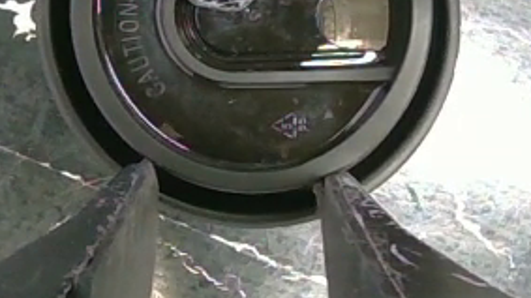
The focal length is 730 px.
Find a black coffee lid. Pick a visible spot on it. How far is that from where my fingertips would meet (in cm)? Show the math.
Where the fingertips would meet: at (244, 189), depth ≈ 14.9 cm
Black coffee lid: at (312, 83), depth ≈ 14.4 cm
Forward = object depth − fingertip depth = 14.4 − 14.9 = -0.5 cm
Right of the fingertips ≈ 1.3 cm
Down from the fingertips ≈ -2.2 cm
Distance = √(forward² + right² + down²) = √((-0.5)² + 1.3² + (-2.2)²) = 2.6 cm
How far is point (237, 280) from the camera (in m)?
0.253
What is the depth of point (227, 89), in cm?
14.4
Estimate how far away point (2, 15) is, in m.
0.243
